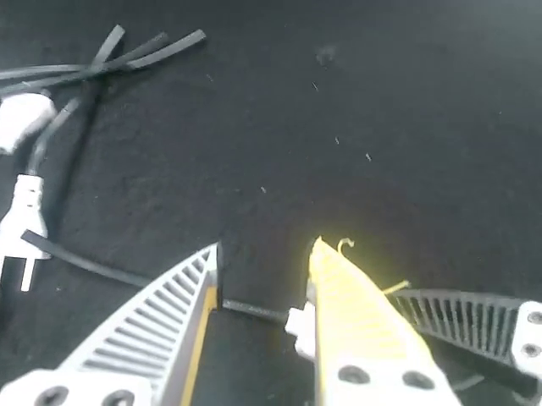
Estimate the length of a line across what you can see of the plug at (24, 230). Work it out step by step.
Real size ≈ 5.3 cm
Endpoints: (24, 175), (24, 291)
Size in the image = 291 - 175 = 116 px
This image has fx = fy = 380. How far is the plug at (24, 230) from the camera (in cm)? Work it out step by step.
Distance from the camera = focal length × real size / size in the image = 380 × 5.3 / 116 = 17.4 cm
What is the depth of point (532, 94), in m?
0.307
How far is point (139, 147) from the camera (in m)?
0.220
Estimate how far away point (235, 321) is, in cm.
19.0
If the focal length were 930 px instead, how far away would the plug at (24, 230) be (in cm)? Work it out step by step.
Distance from the camera = focal length × real size / size in the image = 930 × 5.3 / 116 = 42.5 cm
